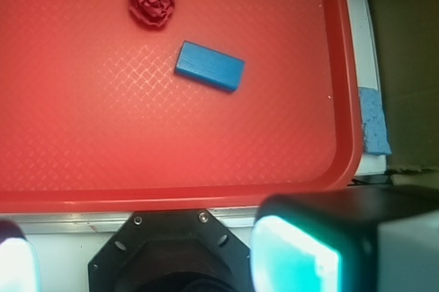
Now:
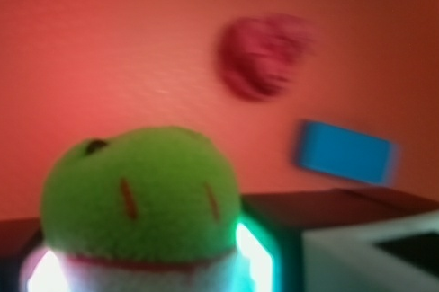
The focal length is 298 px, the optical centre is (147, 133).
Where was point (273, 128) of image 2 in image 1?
[161, 48]
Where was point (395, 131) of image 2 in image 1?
[252, 59]
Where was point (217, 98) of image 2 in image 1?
[125, 27]
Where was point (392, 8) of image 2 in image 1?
out of view
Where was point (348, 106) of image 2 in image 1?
[216, 39]
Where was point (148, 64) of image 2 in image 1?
[84, 3]
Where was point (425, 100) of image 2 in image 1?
[279, 39]
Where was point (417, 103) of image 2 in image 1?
[272, 41]
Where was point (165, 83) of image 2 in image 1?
[93, 15]
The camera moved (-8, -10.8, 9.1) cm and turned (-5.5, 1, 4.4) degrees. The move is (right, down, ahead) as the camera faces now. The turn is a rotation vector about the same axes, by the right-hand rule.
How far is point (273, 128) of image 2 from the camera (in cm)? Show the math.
Same point in image 1: (161, 48)
Lens distortion: small
Without the rotation = (161, 48) rotated by (5.5, -1, -4.4) degrees = (148, 16)
Parallax in x = 148 - 273 = -125 px
Pixels from centre = 148 - 147 = 1 px
Depth = (focal length * move right - pixels from centre * move ahead) / parallax = (298 * (-8) - 1 * 9.1) / (-125) = (-2384 - 9.1) / (-125) = -2393.1 / (-125) = 19.1 cm
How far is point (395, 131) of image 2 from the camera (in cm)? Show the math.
Same point in image 1: (252, 59)
Lens distortion: too large to triangulate
Estimated depth ~ 19.4 cm
